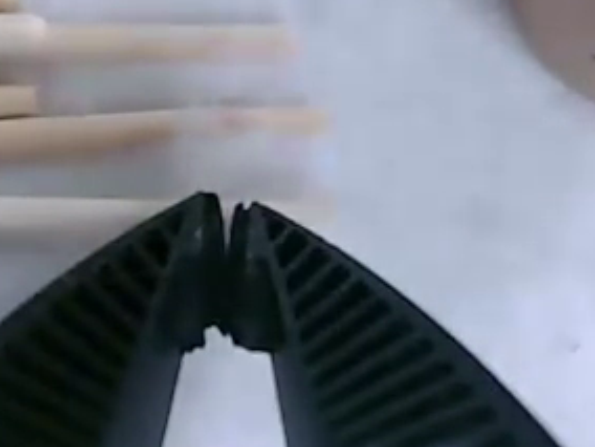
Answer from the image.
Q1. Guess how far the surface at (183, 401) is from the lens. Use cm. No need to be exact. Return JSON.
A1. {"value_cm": 15}

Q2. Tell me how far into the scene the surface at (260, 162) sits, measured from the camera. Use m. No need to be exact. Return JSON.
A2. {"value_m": 0.15}

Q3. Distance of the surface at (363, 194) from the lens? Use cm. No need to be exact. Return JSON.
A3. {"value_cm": 15}

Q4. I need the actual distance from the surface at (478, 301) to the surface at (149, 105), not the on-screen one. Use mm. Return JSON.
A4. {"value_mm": 60}

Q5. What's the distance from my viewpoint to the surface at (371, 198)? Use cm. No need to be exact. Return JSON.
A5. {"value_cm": 15}

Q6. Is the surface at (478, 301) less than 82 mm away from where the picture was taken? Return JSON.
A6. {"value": false}

